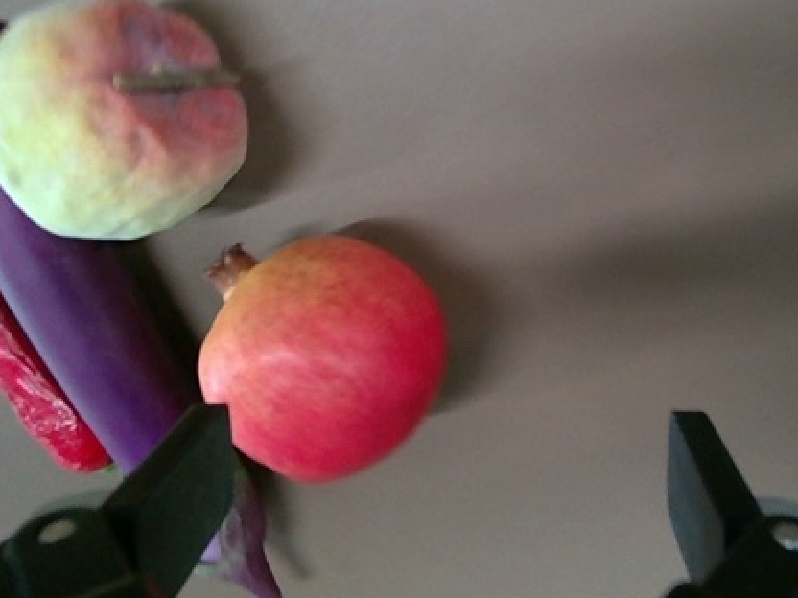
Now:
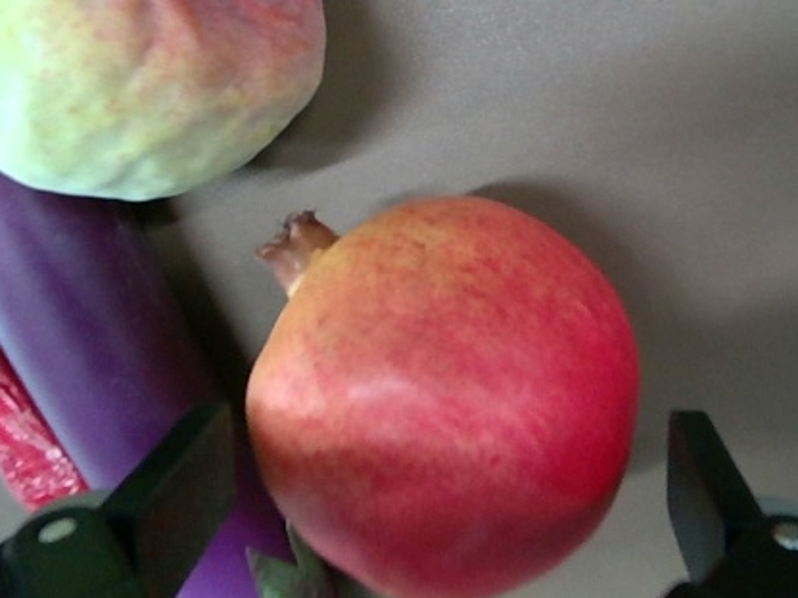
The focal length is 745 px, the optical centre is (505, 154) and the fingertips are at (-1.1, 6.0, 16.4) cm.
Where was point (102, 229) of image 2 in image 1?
[95, 250]
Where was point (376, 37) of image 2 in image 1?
[284, 124]
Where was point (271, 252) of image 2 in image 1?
[213, 272]
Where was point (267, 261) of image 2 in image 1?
[210, 278]
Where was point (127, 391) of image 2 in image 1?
[114, 361]
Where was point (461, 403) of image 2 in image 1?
[322, 364]
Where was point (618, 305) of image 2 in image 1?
[430, 303]
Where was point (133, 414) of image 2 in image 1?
[119, 376]
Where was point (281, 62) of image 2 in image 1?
[218, 157]
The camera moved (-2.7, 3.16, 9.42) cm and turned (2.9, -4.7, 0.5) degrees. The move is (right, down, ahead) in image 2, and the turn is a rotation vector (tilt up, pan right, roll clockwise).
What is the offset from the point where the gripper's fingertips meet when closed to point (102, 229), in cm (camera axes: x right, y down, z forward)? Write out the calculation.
Match in image 1: (95, 250)
Lens distortion: small
With the camera's turn undone = (95, 250) rotated by (-2.9, 4.7, -0.5) degrees = (170, 287)
Shift in x = 170 − 102 = 68 px
Pixels from centre = 170 − 505 = -335 px
Depth = (focal length × move right − pixels from centre × move ahead) / shift = (745 × (-2.7) − (-335) × 9.42) / 68 = (-2011.5 − (-3155.7)) / 68 = 1144.2 / 68 = 16.8 cm
Right of the camera = (x − centre x) × depth / focal length = (102 − 505) × 16.8 / 745 = -9.1 cm
Down from the camera = (y − centre y) × depth / focal length = (229 − 154) × 16.8 / 745 = 1.7 cm
Offset = (right, down, depth) − fingertips = (-9.1, 1.7, 16.8) − (-1.1, 6.0, 16.4) = (-8.0, -4.3, 0.4) cm
Between the fingers? no
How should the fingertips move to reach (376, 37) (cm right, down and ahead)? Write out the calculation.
Match in image 1: (284, 124)
Lens distortion: small
With the camera's turn undone = (284, 124) rotated by (-2.9, 4.7, -0.5) degrees = (349, 164)
Shift in y = 164 − 37 = 127 px
Pixels from centre = 164 − 154 = 10 px
Depth = (focal length × move down − pixels from centre × move ahead) / shift = (745 × 3.16 − 10 × 9.42) / 127 = (2354.2 − 94.2) / 127 = 2260 / 127 = 17.8 cm
Right of the camera = (x − centre x) × depth / focal length = (376 − 505) × 17.8 / 745 = -3.1 cm
Down from the camera = (y − centre y) × depth / focal length = (37 − 154) × 17.8 / 745 = -2.8 cm
Offset = (right, down, depth) − fingertips = (-3.1, -2.8, 17.8) − (-1.1, 6.0, 16.4) = (-2.0, -8.8, 1.4) cm
Between the fingers? no
